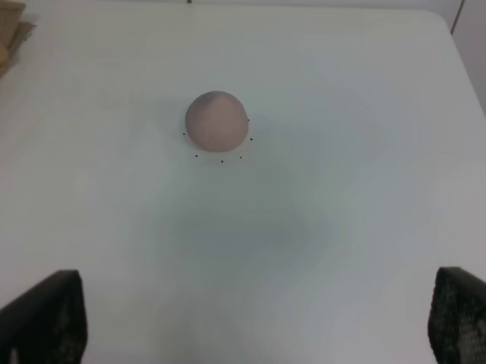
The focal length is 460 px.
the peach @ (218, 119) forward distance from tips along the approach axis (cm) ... 36.0
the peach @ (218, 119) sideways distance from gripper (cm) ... left: 1.8
